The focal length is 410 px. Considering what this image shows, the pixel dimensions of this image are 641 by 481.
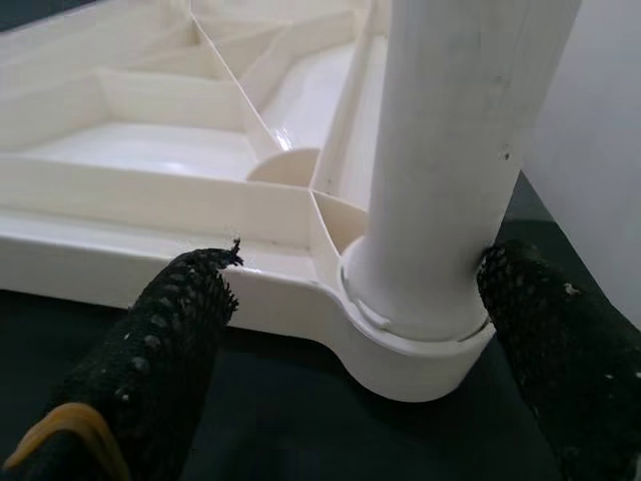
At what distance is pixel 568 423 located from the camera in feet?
0.213

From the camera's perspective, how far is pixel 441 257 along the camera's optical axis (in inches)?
3.83

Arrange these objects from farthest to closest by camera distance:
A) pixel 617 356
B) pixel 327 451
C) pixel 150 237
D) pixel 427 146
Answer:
pixel 150 237
pixel 327 451
pixel 427 146
pixel 617 356

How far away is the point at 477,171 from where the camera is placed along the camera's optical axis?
3.32 inches

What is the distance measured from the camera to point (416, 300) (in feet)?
0.350

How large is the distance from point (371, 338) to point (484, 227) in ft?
0.140

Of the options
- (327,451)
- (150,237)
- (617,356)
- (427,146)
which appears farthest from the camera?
(150,237)

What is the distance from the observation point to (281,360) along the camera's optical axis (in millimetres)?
149

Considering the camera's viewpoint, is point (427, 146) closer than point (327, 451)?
Yes

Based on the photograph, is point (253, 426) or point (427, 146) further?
point (253, 426)

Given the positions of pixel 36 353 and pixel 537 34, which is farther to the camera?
pixel 36 353

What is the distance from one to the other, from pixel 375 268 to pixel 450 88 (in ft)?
0.162

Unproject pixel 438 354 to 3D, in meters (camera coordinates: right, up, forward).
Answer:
(0.032, -0.032, 0.111)

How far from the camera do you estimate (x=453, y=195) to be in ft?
0.287

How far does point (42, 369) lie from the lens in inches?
5.71

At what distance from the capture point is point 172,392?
0.207 feet

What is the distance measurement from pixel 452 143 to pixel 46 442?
8.1 centimetres

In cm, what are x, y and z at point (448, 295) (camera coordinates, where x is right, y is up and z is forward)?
(3.3, -1.5, 10.5)

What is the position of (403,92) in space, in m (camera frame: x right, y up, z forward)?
(0.017, 0.029, 0.081)

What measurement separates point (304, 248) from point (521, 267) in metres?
0.102

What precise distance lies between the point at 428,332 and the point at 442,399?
0.151ft

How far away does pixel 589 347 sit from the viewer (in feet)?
0.210
